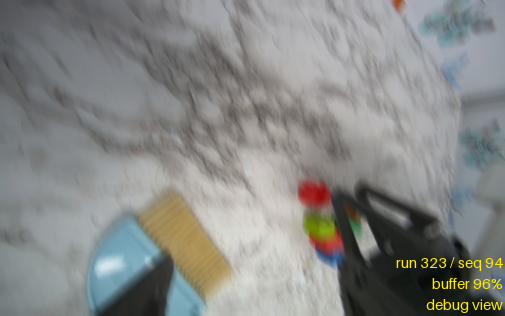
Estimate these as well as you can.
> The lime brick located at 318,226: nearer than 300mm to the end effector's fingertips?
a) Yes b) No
a)
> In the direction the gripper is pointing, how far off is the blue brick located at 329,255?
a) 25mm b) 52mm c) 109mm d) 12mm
c)
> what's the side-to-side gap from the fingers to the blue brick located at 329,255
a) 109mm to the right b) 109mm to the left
a)
